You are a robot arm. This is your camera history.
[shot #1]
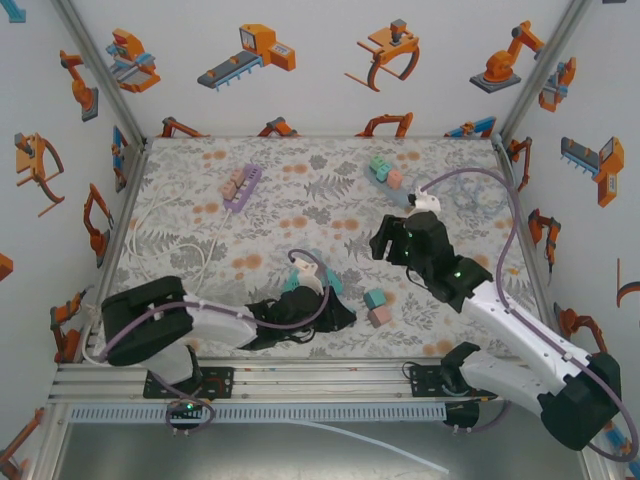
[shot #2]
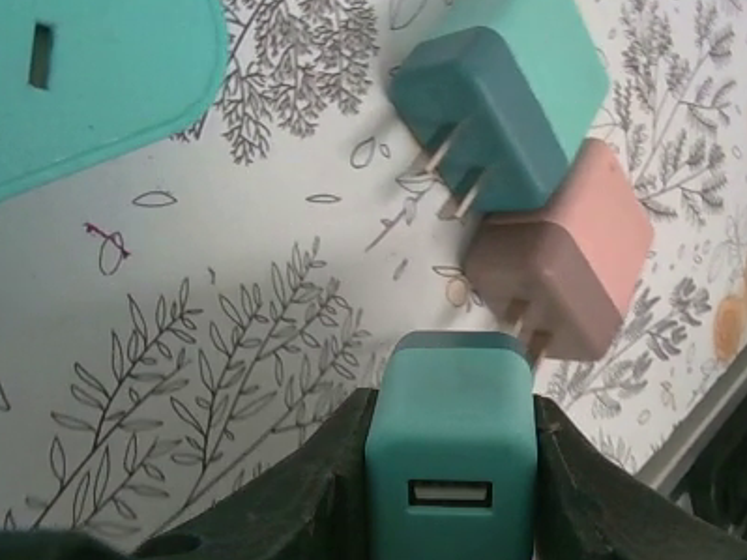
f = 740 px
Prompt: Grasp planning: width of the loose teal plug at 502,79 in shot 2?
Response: 49 mm

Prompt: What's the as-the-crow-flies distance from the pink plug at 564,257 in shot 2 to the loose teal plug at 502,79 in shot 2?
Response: 44 mm

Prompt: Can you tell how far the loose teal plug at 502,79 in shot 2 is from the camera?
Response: 155 mm

